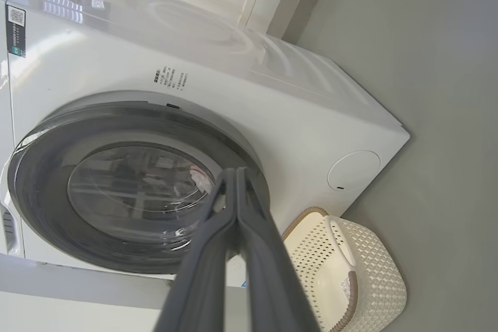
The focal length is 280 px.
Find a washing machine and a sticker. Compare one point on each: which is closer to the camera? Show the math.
Washing machine: at (110, 93), depth ≈ 39.8 cm
Sticker: at (14, 13), depth ≈ 33.6 cm
Depths: 33.6 < 39.8
Closer to the camera: sticker
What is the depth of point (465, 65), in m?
0.441
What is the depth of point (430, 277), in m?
0.415
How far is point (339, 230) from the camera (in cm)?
46.1
